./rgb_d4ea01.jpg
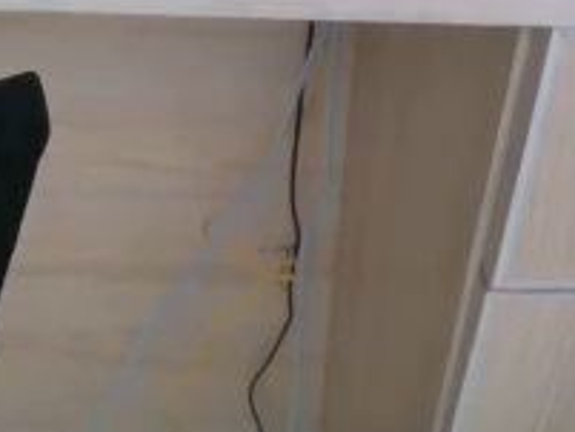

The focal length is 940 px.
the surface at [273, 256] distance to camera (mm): 1001
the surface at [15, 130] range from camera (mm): 119
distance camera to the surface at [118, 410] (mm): 1193
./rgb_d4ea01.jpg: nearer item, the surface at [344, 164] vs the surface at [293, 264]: surface at [344, 164]
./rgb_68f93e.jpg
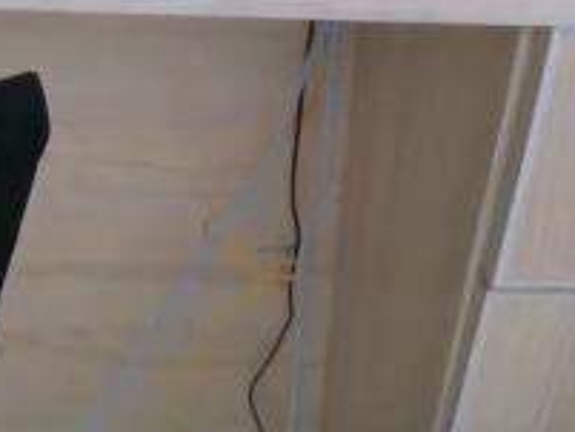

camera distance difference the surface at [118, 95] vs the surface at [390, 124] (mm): 268
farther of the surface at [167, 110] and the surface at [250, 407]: surface at [250, 407]
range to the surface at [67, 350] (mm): 1126
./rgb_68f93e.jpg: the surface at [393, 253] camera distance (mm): 611
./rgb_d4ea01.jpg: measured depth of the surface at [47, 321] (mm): 1096
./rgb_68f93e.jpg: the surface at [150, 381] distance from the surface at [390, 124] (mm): 645
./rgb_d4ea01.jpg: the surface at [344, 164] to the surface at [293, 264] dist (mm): 194
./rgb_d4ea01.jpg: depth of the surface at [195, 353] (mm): 1114
